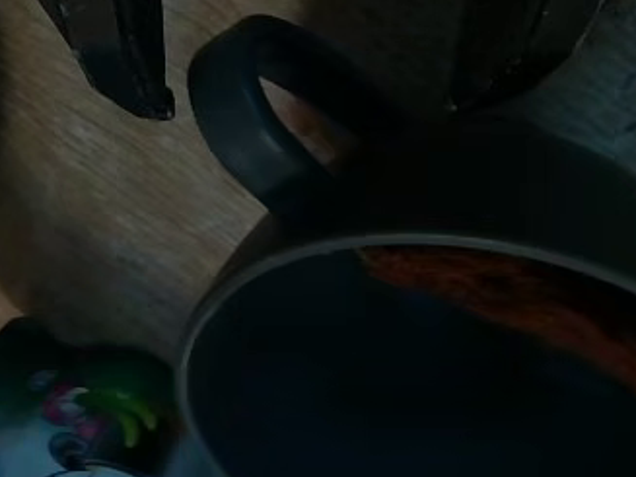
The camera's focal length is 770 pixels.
depth from camera for the spot at pixel [39, 80]
a. 9.5 in
b. 6.7 in
b
Which lies at a shorter distance from the camera: the spot at pixel [253, 386] or the spot at pixel [197, 279]?
a. the spot at pixel [197, 279]
b. the spot at pixel [253, 386]
b
Does the spot at pixel [164, 293] lie beyond 3.6 in of the camera?
a. No
b. Yes
b
